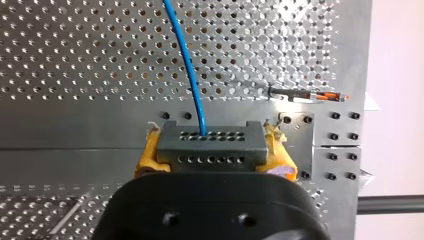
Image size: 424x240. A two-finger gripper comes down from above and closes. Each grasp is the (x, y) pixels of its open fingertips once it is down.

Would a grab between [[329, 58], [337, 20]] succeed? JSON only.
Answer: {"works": false, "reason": "misses"}

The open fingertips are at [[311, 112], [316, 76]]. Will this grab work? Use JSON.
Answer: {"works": true}

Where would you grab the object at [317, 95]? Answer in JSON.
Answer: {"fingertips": [[312, 109], [317, 80]]}

